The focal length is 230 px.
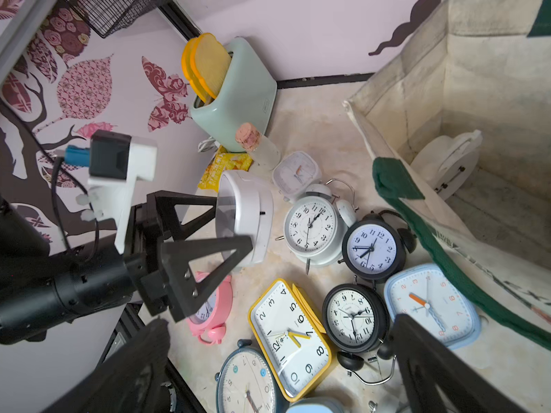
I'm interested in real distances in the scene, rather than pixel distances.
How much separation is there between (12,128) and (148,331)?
630 mm

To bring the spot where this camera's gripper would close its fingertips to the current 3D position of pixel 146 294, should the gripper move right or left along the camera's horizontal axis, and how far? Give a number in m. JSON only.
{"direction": "left", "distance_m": 0.116}

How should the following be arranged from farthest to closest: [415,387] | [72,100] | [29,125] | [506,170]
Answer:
[72,100] → [29,125] → [506,170] → [415,387]

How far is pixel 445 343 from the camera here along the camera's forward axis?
27.8cm

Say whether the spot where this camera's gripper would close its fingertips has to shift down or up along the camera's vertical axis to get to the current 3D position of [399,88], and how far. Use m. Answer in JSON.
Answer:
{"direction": "up", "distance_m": 0.161}

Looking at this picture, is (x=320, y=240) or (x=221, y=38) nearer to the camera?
(x=320, y=240)

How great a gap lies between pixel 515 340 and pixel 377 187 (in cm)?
25.9

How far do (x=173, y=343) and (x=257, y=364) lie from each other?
0.873ft

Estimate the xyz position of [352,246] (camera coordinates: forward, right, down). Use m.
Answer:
(0.370, 0.124, 0.058)

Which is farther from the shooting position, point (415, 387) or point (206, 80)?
point (206, 80)

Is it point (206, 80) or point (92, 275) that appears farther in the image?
point (206, 80)

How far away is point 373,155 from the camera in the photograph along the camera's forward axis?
0.19 meters

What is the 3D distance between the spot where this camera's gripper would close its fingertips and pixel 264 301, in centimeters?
35.0

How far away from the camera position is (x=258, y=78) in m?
0.58

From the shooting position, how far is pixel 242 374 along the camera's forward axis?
1.324 ft

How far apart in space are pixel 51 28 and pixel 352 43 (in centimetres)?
61.9

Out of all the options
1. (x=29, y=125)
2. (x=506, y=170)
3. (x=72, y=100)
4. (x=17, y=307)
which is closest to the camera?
(x=17, y=307)

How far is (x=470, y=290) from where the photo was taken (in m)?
0.23

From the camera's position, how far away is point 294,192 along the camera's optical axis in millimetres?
468

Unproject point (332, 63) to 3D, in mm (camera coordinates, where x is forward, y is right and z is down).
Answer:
(563, 141, -332)

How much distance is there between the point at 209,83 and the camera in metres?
0.50

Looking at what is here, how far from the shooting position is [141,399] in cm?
8.4

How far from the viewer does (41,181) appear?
0.51 metres

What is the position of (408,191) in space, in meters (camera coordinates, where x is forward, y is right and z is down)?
(0.178, 0.104, -0.012)

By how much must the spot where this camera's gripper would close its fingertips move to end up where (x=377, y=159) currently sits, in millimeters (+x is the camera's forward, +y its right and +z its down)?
(89, 81, -83)

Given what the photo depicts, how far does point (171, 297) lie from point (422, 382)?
187 millimetres

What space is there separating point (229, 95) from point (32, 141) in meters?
0.41
